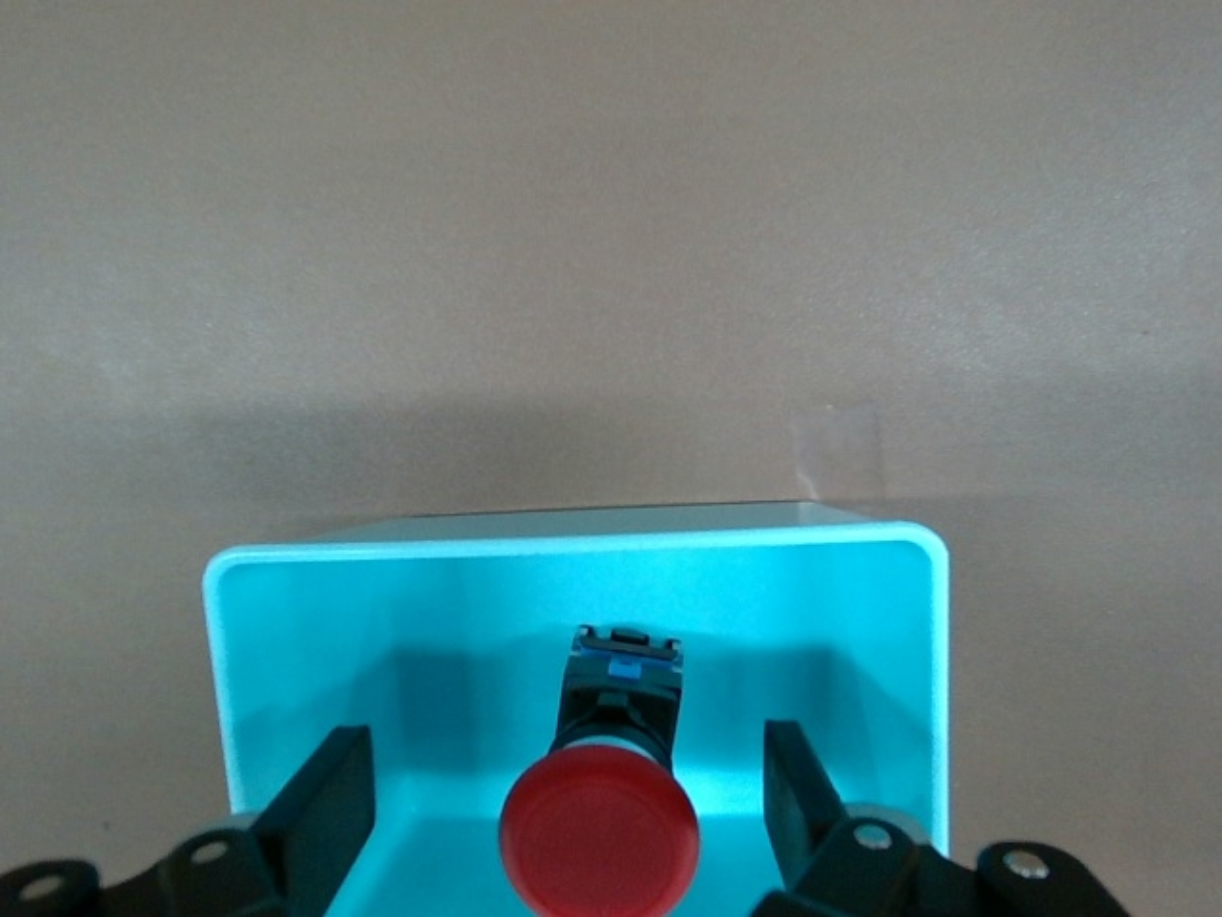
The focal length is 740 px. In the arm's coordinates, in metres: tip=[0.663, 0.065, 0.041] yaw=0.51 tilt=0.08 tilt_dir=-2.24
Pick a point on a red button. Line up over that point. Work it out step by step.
Red button: at (600, 835)
Going straight down, the gripper lands at: (570, 746)
Gap right in the picture ≈ 0.009 m
Gap up in the picture ≈ -0.004 m
Picture right, in the arm's axes = (cos(yaw), sin(yaw)) = (cos(0.51), sin(0.51)) = (0.873, 0.488)
Picture up, in the arm's axes = (-sin(yaw), cos(yaw)) = (-0.488, 0.873)
Move = gap right · picture right + gap up · picture up = 0.009 · (0.873, 0.488) + (-0.004) · (-0.488, 0.873) = (0.010, 0.001) m
Goal = tip + move = (0.663, 0.065) + (0.010, 0.001) = (0.673, 0.066) m
Distance to move = √(0.010² + 0.001²) = 0.010 m
Lined up before moving (within 0.02 m)? 0.010 < 0.02, so yes
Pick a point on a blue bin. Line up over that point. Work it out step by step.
Blue bin: at (417, 629)
Going straight down, the gripper lands at: (570, 746)
Gap right in the picture ≈ -0.053 m
Gap up in the picture ≈ 0.008 m
Picture right, in the arm's axes = (cos(yaw), sin(yaw)) = (cos(0.51), sin(0.51)) = (0.873, 0.488)
Picture up, in the arm's axes = (-sin(yaw), cos(yaw)) = (-0.488, 0.873)
Move = gap right · picture right + gap up · picture up = -0.053 · (0.873, 0.488) + 0.008 · (-0.488, 0.873) = (-0.050, -0.019) m
Goal = tip + move = (0.663, 0.065) + (-0.050, -0.019) = (0.613, 0.046) m
Distance to move = √((-0.050)² + (-0.019)²) = 0.053 m
Lined up before moving (within 0.02 m)? 0.053 ≥ 0.02, so no
